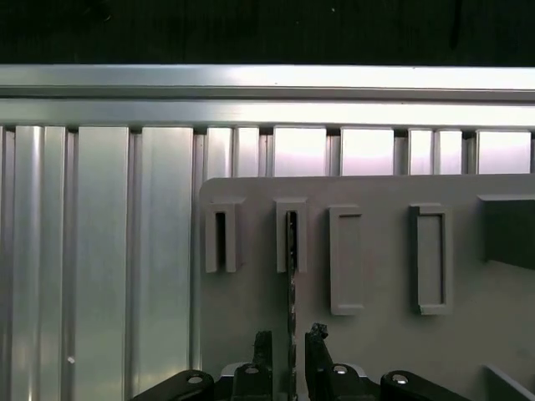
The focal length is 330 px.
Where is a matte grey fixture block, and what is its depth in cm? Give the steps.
Location: (510, 215)
Edges: (507, 196), (507, 263)
Span in the image = 263 - 196 = 67 px
Real span ~ 3.4 cm
Distance = focal length * real span / span in the image = 330 * 3.4 / 67 = 16.7 cm
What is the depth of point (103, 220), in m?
0.20
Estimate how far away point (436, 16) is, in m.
1.00
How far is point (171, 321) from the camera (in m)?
0.20
